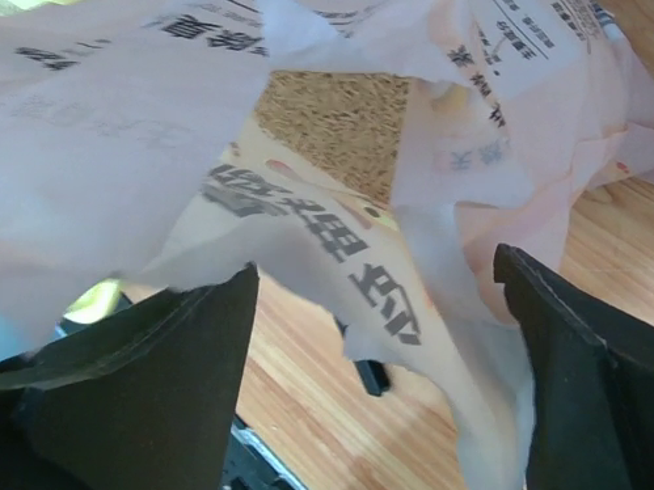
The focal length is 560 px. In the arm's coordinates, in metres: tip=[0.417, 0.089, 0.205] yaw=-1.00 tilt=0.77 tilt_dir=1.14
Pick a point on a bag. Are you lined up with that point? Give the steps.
Bag: pixel (38, 173)
Where the gripper would land if lowered straight down: (527, 146)
Gap right in the picture ~ -0.016 m
Gap up in the picture ~ 0.035 m (as if seen from straight overhead; perspective puts the point's pixel below the landing spot)
Picture right, in the arm's axes = (cos(yaw), sin(yaw)) = (cos(-1.00), sin(-1.00)) = (0.540, -0.841)
Picture up, in the arm's axes = (-sin(yaw), cos(yaw)) = (0.841, 0.540)
Move = gap right * picture right + gap up * picture up = -0.016 * (0.540, -0.841) + 0.035 * (0.841, 0.540) = (0.021, 0.032) m
Goal = tip + move = (0.417, 0.089) + (0.021, 0.032) = (0.438, 0.121) m
Distance to move = sqrt(0.021**2 + 0.032**2) = 0.038 m
Lined up (within 0.02 m)? 0.038 >= 0.02, so no
